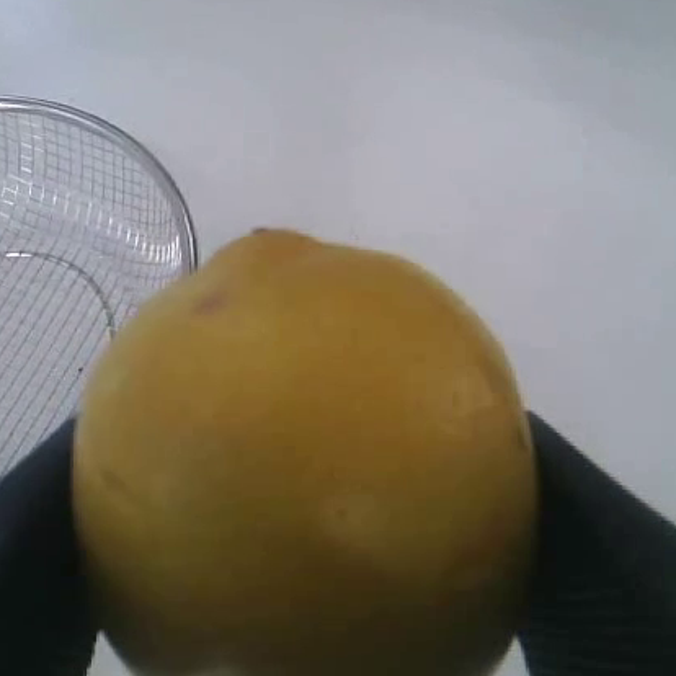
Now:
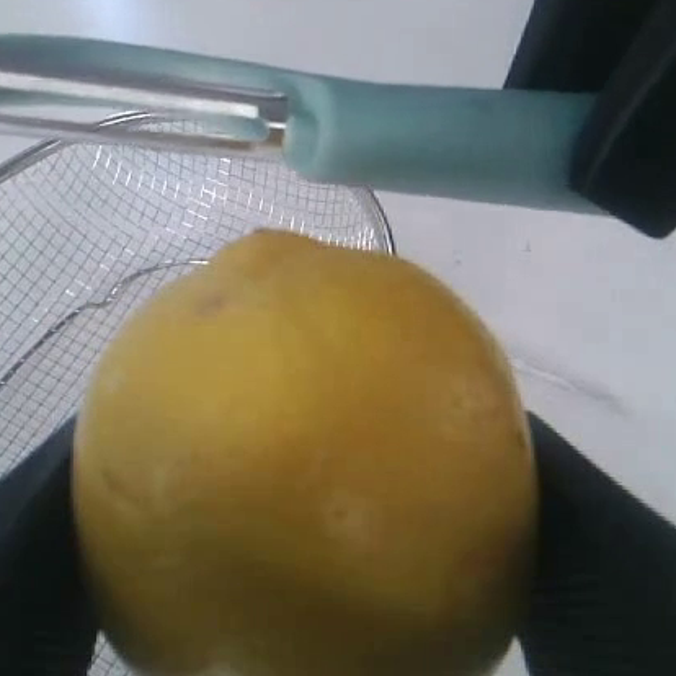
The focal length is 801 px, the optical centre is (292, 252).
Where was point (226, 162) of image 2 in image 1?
[39, 151]
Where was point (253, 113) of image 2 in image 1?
moved
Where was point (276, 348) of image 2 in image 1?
moved
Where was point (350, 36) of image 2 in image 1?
[190, 5]
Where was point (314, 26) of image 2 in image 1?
out of view
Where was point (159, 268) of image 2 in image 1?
out of view
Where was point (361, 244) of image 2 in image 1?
[168, 243]
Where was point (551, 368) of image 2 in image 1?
hidden
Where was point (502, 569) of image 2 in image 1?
on the gripper
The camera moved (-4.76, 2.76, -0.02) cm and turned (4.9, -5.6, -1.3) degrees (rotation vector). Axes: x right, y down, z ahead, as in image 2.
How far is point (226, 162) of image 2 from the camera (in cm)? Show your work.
In image 1: (39, 151)
Lens distortion: small
Without the rotation = (39, 151) rotated by (-4.9, 5.6, 1.3) degrees = (126, 217)
Disparity in x = 126 - 226 = -100 px
Pixels from centre = 126 - 292 = -166 px
Depth = (focal length * move right - pixels from centre * move ahead) / disparity = (801 * (-4.76) - (-166) * (-0.02)) / (-100) = (-3812.76 - 3.32) / (-100) = -3816.08 / (-100) = 38.2 cm
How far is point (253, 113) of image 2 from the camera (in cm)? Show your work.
In image 1: it moved, so can't triangulate
Depth: about 11.3 cm
